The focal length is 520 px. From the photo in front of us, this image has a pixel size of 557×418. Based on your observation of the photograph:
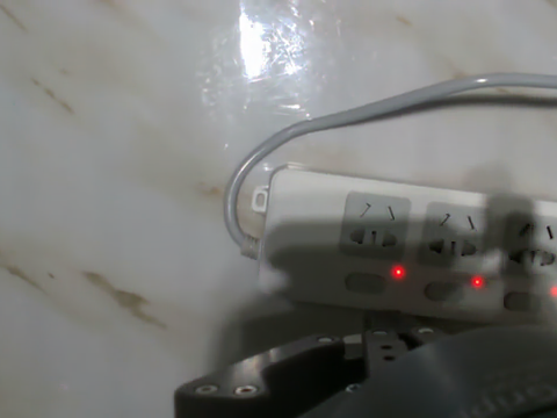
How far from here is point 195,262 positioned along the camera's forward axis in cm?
30.7

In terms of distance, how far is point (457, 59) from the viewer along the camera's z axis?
289 mm

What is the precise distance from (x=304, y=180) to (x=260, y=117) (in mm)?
51

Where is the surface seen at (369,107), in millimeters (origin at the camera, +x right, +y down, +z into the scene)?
(50, -55, 285)

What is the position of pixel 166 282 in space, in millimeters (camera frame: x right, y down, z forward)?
(-65, 43, 309)

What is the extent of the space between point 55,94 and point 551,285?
287mm

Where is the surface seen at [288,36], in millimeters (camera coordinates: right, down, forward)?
(5, -95, 289)

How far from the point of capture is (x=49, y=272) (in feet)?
1.013

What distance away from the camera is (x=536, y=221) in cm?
27.0

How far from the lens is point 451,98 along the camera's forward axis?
29.2cm

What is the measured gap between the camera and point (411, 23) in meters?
0.287

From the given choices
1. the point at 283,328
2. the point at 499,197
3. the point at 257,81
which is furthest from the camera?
the point at 283,328

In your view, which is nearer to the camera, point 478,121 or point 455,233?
point 455,233

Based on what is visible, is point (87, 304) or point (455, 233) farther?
point (87, 304)

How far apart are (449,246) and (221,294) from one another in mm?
133

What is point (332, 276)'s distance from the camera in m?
0.276

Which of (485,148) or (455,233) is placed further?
(485,148)

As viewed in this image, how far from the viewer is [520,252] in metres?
0.272

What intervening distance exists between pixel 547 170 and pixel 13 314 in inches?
12.58

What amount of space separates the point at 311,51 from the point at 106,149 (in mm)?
127

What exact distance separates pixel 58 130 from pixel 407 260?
8.03 inches

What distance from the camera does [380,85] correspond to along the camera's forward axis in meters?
0.292

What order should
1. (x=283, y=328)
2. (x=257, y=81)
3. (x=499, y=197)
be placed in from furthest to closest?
(x=283, y=328) > (x=257, y=81) > (x=499, y=197)
